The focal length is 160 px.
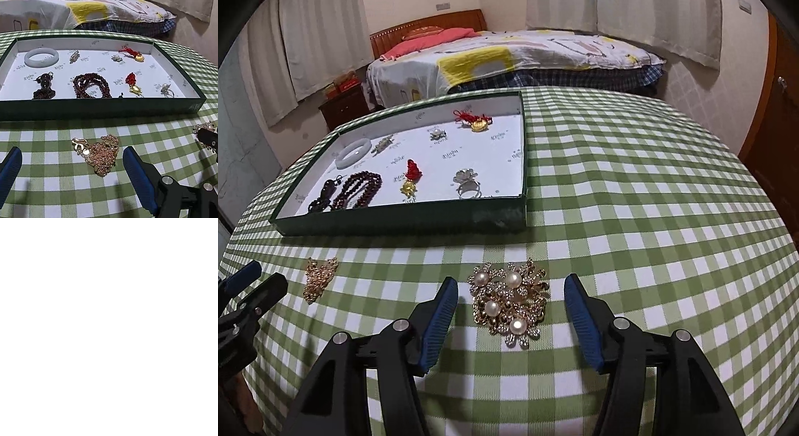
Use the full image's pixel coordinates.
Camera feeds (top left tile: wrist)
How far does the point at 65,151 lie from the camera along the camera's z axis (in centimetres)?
15.7

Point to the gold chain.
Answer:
[99,151]

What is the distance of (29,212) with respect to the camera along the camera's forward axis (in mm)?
103

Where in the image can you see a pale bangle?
(41,57)

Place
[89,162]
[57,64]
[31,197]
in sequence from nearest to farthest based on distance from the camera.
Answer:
1. [31,197]
2. [89,162]
3. [57,64]

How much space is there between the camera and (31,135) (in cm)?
15.9

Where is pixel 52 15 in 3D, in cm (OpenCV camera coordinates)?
(-20.2, -37.3, 50.8)

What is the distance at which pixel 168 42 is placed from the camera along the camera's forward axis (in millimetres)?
583

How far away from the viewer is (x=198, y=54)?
1.929 ft

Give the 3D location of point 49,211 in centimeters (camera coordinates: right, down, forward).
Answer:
(-4.7, 9.2, 10.9)

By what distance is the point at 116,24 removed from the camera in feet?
2.335

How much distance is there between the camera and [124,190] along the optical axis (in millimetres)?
140

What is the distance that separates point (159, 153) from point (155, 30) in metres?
1.273

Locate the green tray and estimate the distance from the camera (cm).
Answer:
[90,111], 18.1 cm

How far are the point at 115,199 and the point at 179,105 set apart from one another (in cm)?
15.6

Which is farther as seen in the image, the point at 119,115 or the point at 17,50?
the point at 17,50

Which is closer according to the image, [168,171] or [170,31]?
[168,171]

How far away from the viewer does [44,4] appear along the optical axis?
1.654 feet

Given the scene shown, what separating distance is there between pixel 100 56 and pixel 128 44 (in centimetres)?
8.5

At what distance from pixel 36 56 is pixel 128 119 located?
0.226m
